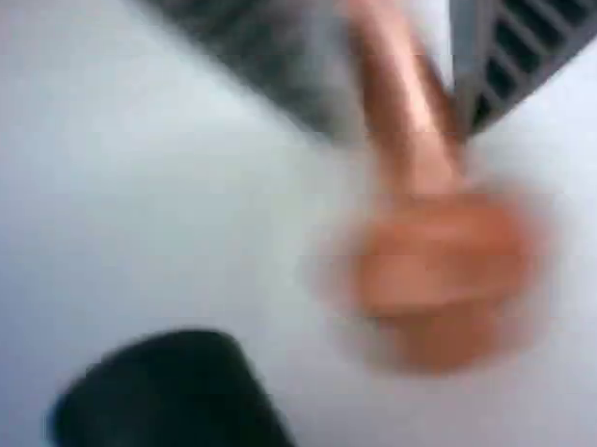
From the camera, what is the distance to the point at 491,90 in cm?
7.3

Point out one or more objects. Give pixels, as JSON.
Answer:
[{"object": "copper bolt", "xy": [418, 234]}]

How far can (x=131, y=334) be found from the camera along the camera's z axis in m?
0.15

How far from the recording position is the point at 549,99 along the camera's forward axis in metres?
0.12

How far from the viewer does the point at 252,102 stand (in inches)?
4.66

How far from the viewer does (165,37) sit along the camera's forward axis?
113 millimetres

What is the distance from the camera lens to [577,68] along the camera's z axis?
0.366 feet

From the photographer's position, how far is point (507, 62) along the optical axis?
0.07 metres

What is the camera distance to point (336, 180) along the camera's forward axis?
127mm
